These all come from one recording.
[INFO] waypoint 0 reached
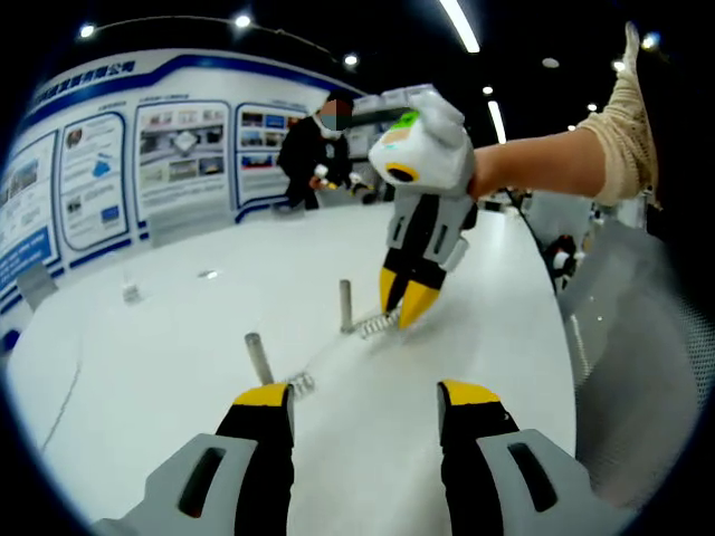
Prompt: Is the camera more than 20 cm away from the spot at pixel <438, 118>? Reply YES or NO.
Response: NO

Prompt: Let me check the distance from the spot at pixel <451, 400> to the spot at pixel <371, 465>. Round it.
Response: 8 cm

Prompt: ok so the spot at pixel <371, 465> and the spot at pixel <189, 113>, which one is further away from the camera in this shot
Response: the spot at pixel <189, 113>

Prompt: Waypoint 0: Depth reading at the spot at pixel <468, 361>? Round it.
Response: 20 cm

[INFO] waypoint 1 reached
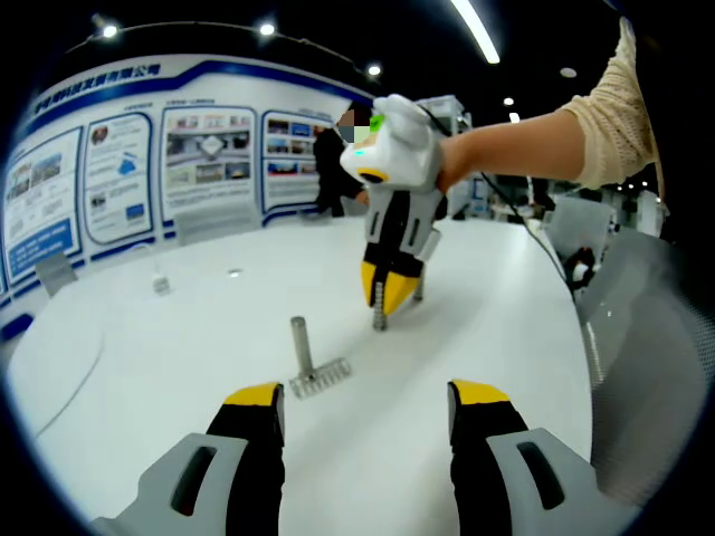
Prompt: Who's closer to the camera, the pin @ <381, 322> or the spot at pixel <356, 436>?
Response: the spot at pixel <356, 436>

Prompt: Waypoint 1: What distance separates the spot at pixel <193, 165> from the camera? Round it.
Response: 151 cm

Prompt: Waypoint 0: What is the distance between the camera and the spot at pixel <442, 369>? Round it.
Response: 19 cm

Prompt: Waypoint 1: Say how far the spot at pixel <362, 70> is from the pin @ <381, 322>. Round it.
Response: 371 cm

